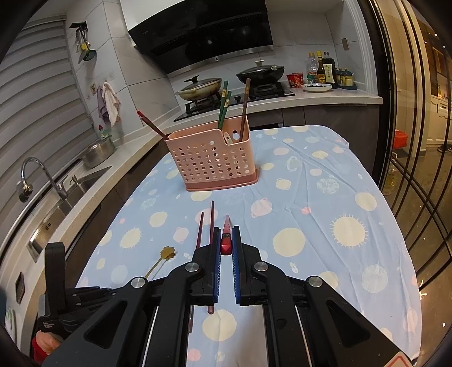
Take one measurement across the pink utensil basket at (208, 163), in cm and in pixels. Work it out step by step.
Physical span ≈ 16.0 cm
Edge pixels: (205, 123), (218, 189)
Apparent span = √((218 − 205)² + (189 − 123)²) = 67 px
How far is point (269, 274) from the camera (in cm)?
6.9
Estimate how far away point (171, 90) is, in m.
1.30
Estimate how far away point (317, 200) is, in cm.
30.4
